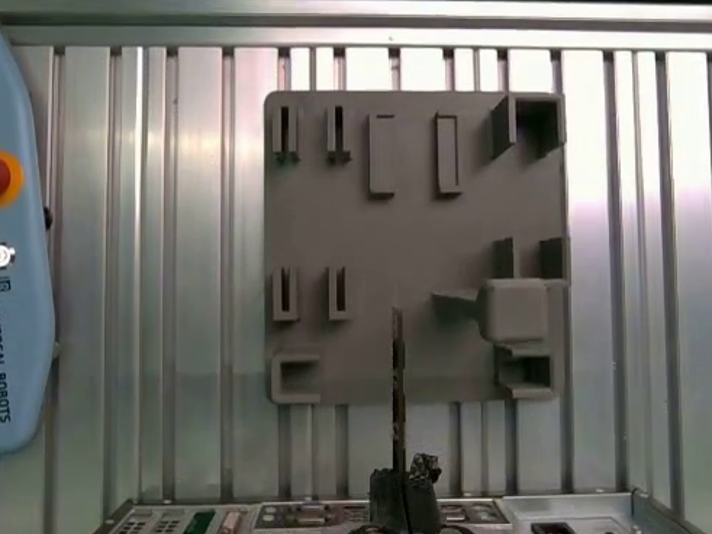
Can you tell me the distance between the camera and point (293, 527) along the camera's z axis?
0.346 meters

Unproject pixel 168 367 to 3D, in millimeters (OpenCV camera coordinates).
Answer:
(-129, 69, 397)

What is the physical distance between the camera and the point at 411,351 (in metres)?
0.396

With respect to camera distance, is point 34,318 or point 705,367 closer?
point 34,318

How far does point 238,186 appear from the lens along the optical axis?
0.401 meters

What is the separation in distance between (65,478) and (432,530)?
0.357m

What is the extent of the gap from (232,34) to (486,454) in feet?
1.135

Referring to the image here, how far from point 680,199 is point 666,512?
21.5 centimetres

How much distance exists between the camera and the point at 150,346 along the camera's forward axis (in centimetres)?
39.6

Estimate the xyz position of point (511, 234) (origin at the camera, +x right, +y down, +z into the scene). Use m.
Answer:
(0.108, -0.023, 0.399)

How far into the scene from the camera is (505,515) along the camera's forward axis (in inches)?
14.29

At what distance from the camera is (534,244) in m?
0.398

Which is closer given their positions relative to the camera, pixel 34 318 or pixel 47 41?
pixel 34 318

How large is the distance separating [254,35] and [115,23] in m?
0.100

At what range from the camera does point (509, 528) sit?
1.126ft

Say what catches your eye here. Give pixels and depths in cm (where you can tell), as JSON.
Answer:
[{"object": "holder plate", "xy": [409, 232], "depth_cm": 39.7}, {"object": "ram", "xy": [396, 386]}]

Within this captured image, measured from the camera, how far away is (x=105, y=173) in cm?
39.8
